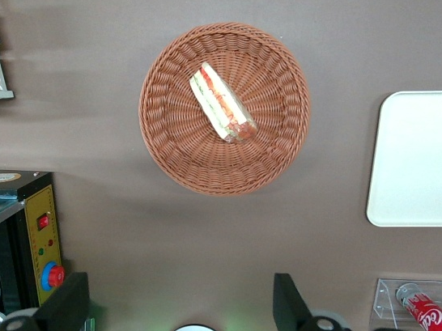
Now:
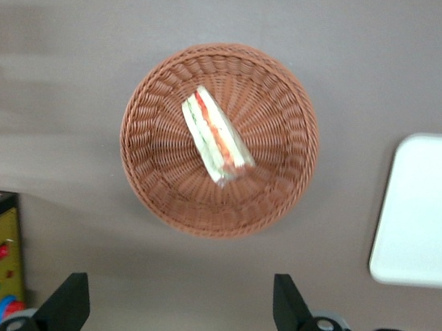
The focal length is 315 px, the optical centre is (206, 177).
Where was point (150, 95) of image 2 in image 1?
[161, 73]
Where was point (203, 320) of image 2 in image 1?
[221, 276]
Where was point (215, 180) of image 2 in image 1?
[223, 137]
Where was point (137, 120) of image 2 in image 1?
[152, 97]
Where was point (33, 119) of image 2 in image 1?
[62, 105]
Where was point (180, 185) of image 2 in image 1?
[192, 153]
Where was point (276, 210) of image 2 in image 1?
[278, 166]
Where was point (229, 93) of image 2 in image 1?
[229, 67]
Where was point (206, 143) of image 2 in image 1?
[213, 108]
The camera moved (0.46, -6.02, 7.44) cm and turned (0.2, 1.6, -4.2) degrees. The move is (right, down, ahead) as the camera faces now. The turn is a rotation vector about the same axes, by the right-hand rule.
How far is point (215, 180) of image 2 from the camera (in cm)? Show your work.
In image 1: (223, 137)
Lens distortion: small
With the camera's turn undone = (223, 137) rotated by (-0.2, -1.6, 4.2) degrees = (217, 139)
Disparity in y = 139 - 180 = -41 px
Pixels from centre = 139 - 177 = -38 px
Depth = (focal length * move down - pixels from centre * move ahead) / disparity = (315 * (-6.02) - (-38) * 7.44) / (-41) = (-1896.3 - (-282.72)) / (-41) = -1613.58 / (-41) = 39.4 cm
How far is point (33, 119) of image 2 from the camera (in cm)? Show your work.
In image 1: (62, 105)
Lens distortion: small
With the camera's turn undone = (62, 105) rotated by (-0.2, -1.6, 4.2) degrees = (57, 94)
Disparity in y = 94 - 119 = -25 px
Pixels from centre = 94 - 177 = -83 px
Depth = (focal length * move down - pixels from centre * move ahead) / disparity = (315 * (-6.02) - (-83) * 7.44) / (-25) = (-1896.3 - (-617.52)) / (-25) = -1278.78 / (-25) = 51.2 cm
